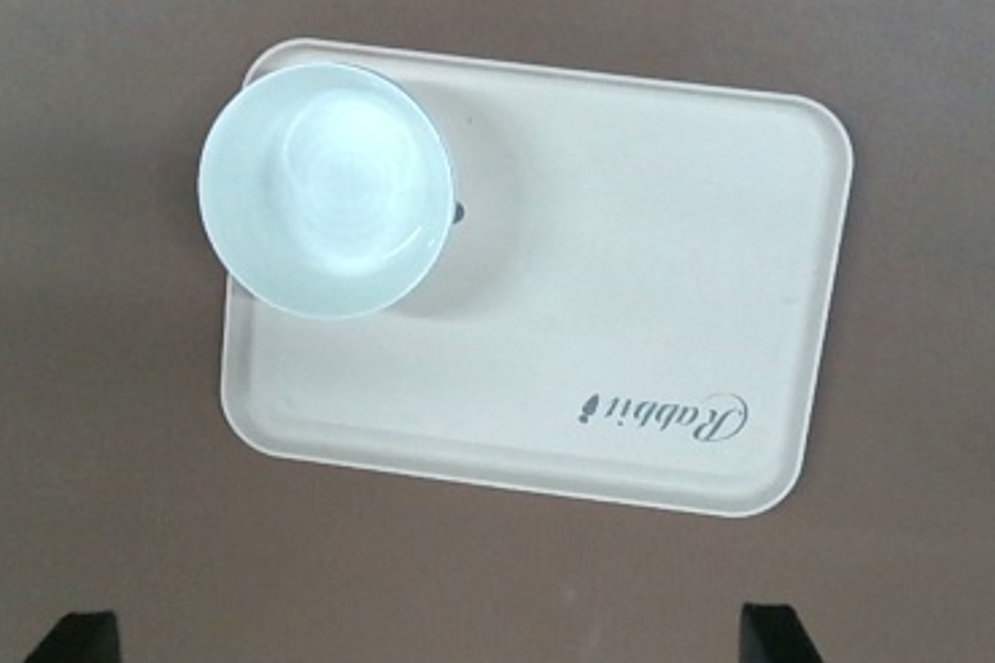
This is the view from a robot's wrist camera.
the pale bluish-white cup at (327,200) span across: 12 centimetres
